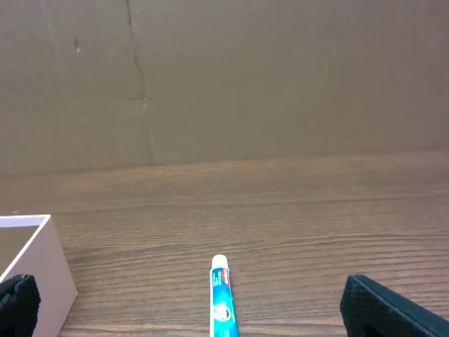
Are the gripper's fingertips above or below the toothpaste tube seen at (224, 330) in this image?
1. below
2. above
2
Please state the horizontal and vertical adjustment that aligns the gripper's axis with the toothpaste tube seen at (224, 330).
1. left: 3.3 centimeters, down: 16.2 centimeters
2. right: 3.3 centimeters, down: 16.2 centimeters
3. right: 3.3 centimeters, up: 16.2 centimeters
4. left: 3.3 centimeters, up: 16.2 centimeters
2
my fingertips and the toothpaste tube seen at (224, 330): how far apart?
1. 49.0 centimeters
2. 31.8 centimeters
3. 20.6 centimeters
3
